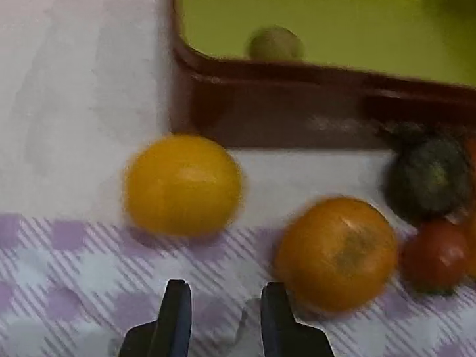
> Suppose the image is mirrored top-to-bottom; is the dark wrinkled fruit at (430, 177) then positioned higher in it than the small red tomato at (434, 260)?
no
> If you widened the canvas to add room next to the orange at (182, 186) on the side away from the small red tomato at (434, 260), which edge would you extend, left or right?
left
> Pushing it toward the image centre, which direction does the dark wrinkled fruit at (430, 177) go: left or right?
left
